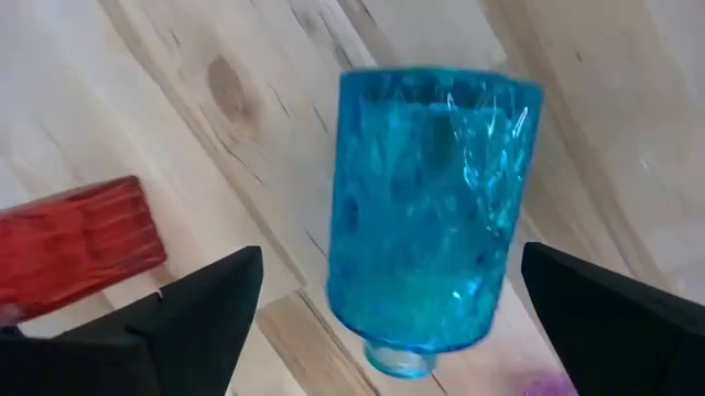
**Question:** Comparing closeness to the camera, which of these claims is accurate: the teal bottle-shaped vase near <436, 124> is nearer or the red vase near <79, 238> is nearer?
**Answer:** the teal bottle-shaped vase is nearer

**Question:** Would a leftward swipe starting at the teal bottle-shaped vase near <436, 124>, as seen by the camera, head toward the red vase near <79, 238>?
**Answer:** yes

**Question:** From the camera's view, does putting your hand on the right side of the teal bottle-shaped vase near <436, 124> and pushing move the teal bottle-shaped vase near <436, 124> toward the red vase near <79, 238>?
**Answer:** yes

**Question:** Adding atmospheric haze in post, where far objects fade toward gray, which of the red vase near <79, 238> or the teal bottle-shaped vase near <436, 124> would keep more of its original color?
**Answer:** the teal bottle-shaped vase

